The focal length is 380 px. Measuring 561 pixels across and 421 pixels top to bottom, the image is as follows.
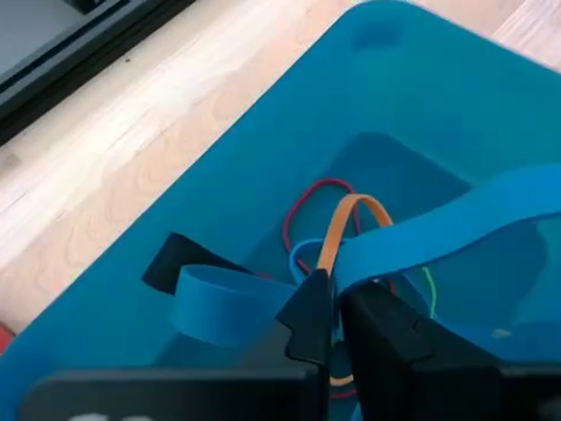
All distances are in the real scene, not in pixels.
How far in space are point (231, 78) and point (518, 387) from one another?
210 mm

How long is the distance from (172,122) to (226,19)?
7.9cm

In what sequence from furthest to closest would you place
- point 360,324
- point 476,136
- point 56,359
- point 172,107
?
point 172,107, point 476,136, point 56,359, point 360,324

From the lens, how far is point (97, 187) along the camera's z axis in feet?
0.65

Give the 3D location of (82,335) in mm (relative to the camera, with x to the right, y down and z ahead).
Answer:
(-63, 40, 122)

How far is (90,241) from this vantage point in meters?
0.19

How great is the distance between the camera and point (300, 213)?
0.580 ft

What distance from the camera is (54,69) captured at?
21.3 cm

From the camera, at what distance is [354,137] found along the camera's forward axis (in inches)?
7.45

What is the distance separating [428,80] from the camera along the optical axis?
0.15 metres

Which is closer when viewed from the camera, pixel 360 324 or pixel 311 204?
pixel 360 324

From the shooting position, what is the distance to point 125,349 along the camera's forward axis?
5.78 inches

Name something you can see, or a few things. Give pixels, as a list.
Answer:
- wide blue rubber band (504,222)

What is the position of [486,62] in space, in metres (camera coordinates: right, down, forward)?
(0.073, -0.052, 0.131)

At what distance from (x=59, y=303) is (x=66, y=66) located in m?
0.16

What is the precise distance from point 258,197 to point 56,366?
0.293 feet

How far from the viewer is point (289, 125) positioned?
5.73 inches

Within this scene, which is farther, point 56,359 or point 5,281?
point 5,281
